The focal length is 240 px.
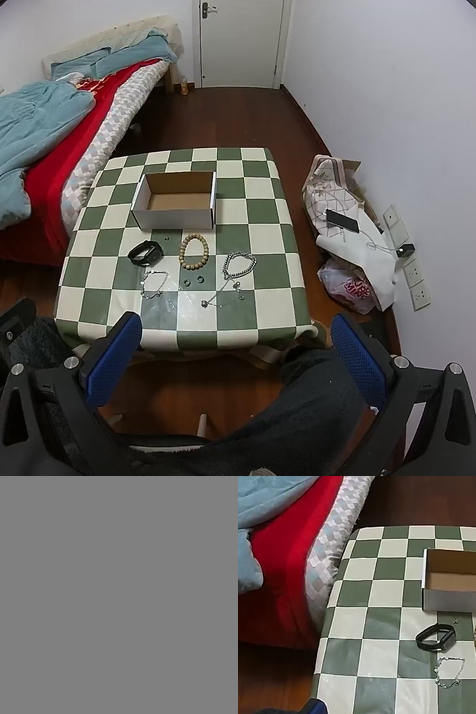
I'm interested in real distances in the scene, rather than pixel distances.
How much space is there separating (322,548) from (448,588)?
1.195ft

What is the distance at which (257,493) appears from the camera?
0.771m

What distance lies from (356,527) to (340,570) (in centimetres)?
95.0

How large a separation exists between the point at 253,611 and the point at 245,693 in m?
0.464

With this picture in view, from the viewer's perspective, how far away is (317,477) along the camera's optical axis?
945 millimetres

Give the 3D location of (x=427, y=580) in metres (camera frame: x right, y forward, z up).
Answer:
(0.159, 0.535, 0.033)

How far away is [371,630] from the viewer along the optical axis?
1.591ft

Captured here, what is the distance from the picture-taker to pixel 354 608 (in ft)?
1.745

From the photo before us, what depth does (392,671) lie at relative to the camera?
0.419 m

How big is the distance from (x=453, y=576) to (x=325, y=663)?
345 mm

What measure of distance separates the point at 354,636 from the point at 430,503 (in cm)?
138.5

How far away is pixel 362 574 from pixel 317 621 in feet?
0.647

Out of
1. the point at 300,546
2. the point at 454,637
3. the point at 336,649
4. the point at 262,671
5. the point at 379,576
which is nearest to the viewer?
the point at 454,637

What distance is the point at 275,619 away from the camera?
0.715 m

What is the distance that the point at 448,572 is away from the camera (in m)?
0.535

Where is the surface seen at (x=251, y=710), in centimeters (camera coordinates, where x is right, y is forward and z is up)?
(-48.9, 88.5, -45.5)

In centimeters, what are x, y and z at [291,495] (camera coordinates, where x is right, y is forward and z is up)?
(-25.9, 81.3, 36.2)

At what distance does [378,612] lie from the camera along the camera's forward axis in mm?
509

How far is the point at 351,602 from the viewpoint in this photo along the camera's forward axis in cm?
54.4

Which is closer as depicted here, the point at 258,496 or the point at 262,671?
the point at 258,496

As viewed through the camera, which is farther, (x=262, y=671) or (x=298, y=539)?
(x=262, y=671)

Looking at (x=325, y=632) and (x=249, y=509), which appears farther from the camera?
(x=249, y=509)

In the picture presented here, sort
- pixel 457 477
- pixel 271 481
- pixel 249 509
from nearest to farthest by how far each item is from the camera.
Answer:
pixel 249 509
pixel 271 481
pixel 457 477
